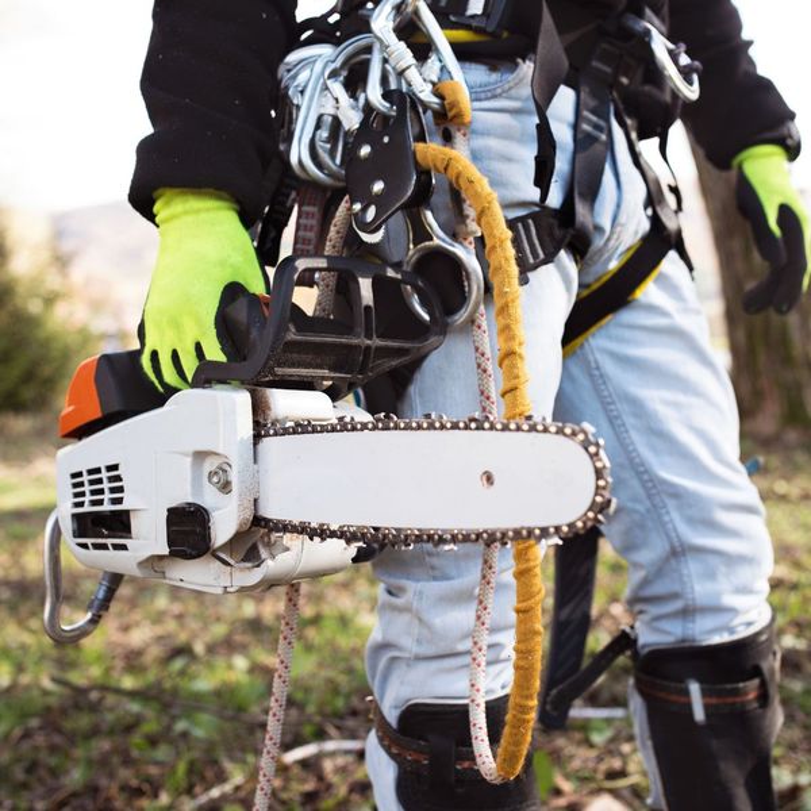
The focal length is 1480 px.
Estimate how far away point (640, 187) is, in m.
1.513
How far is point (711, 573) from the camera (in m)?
1.546
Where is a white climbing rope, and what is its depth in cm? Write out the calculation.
Position in the image: (488, 550)
Edge pixels: (467, 129), (494, 783)
Size in pixels = √((494 − 467)² + (783 − 129)²) = 655 px
Physical size ≈ 56.1 cm
Distance from the camera = focal length × physical size / size in pixels = 1480 × 56.1 / 655 = 126.8 cm
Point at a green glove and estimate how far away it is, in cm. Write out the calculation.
Position in the image: (192, 281)
Edge pixels: (169, 385), (214, 191)
Size in pixels = √((214 − 169)² + (385 − 191)²) = 199 px
Physical size ≈ 18.0 cm
Distance from the camera = focal length × physical size / size in pixels = 1480 × 18.0 / 199 = 133.9 cm
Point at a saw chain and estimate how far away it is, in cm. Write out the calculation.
Position in the image: (442, 533)
Edge pixels: (256, 517), (610, 481)
Size in pixels = √((610 − 256)² + (517 − 481)²) = 356 px
Physical size ≈ 28.5 cm
Distance from the camera = focal length × physical size / size in pixels = 1480 × 28.5 / 356 = 118.5 cm
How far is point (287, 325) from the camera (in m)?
1.247
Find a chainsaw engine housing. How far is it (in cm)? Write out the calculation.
Position in the image: (187, 495)
Edge pixels: (57, 484), (354, 549)
Size in pixels = √((354 − 57)² + (549 − 484)²) = 304 px
Physical size ≈ 26.7 cm
Distance from the camera = focal length × physical size / size in pixels = 1480 × 26.7 / 304 = 130.0 cm
